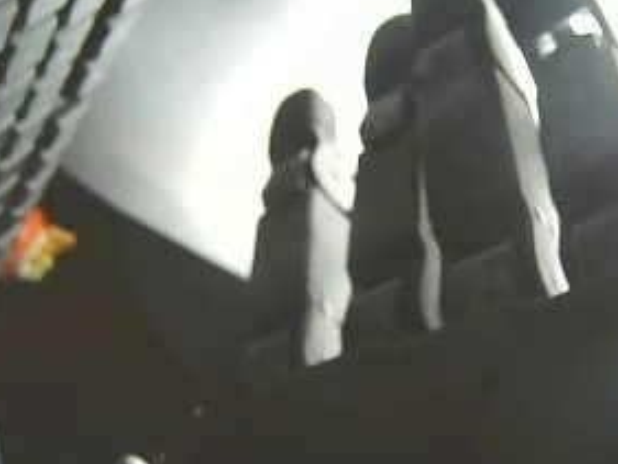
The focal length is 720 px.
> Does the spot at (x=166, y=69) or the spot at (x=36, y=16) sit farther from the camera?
The spot at (x=166, y=69) lies farther out.
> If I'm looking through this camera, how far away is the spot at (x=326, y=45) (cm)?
About 45.0cm.
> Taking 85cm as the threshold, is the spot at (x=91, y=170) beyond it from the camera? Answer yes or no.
No.
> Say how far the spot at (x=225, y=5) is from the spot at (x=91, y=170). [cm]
About 16.4cm.
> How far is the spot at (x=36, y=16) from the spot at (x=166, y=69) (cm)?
It comes to 28.9cm.
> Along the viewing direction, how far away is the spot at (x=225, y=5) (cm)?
The spot at (x=225, y=5) sits about 41.4cm away.
